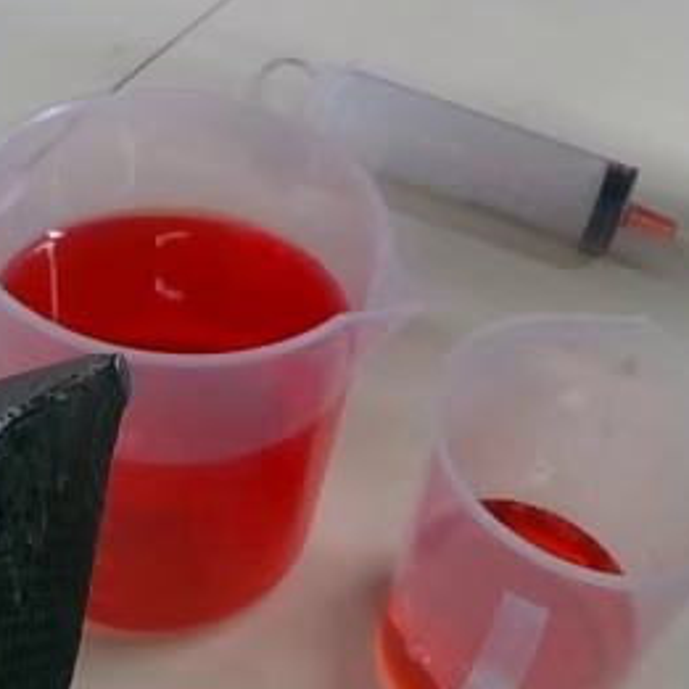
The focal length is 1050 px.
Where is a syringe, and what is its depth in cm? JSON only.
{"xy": [473, 162], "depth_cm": 40.5}
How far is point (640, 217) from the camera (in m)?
0.409
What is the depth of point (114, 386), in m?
0.102
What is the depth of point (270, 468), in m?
0.231
